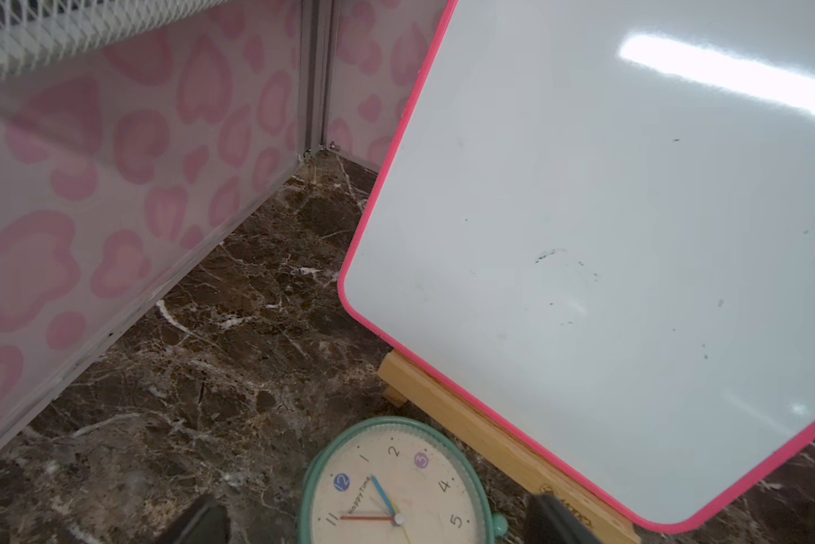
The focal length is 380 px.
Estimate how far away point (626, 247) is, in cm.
19.5
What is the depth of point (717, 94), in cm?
16.3
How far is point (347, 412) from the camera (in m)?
0.304
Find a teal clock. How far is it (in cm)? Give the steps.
Pixel: (397, 526)
Edges: (298, 527), (506, 527)
Size in pixels = 506 - 298 = 208 px
Physical size ≈ 13.1 cm
Depth = focal length · physical size / size in pixels = 380 · 13.1 / 208 = 23.9 cm
